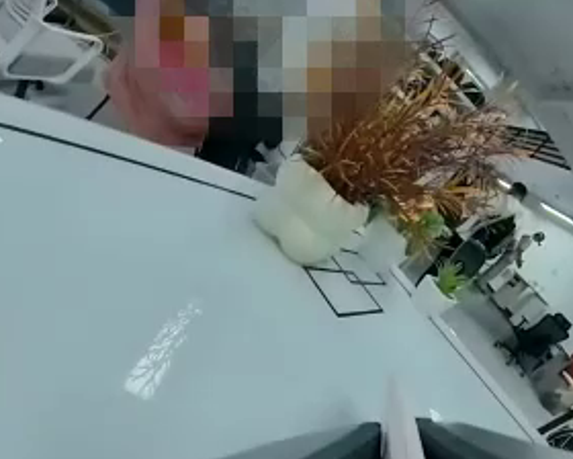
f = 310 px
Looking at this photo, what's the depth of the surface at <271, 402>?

6.1 inches

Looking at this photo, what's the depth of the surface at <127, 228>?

8.0 inches

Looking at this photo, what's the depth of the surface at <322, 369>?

7.7 inches

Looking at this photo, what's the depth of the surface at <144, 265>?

7.4 inches

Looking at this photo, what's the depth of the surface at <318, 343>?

8.6 inches

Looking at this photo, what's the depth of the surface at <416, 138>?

9.0 inches

